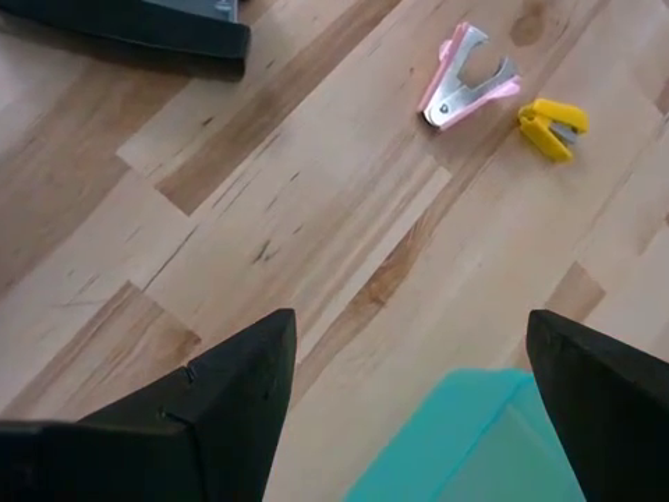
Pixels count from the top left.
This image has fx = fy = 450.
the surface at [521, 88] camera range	268 mm
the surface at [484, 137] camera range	261 mm
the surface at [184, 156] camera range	224 mm
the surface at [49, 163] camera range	212 mm
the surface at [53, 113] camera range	213 mm
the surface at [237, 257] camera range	227 mm
